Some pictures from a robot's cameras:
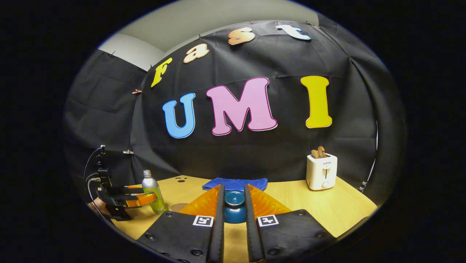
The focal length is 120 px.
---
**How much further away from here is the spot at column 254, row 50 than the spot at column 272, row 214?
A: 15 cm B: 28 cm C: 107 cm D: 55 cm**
D

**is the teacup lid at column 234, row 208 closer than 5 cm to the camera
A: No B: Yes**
A

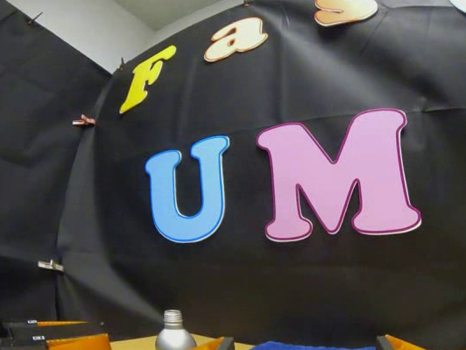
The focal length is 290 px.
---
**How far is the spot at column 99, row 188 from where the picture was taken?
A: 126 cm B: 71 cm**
A

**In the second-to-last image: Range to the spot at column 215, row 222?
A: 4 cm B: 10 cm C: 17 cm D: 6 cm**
D

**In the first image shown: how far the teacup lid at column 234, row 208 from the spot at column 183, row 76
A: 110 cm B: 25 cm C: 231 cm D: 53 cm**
A

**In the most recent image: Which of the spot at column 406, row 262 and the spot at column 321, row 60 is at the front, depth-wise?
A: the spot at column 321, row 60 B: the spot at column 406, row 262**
B

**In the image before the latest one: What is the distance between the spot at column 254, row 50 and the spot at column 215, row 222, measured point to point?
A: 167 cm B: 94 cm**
B

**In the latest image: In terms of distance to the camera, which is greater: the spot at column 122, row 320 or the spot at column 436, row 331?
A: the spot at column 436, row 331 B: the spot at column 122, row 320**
B

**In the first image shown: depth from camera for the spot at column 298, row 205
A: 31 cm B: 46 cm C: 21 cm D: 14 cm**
A

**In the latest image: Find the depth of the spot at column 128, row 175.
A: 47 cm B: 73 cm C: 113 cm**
C

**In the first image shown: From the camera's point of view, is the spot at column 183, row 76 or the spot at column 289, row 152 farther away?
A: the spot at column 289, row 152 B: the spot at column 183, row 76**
B

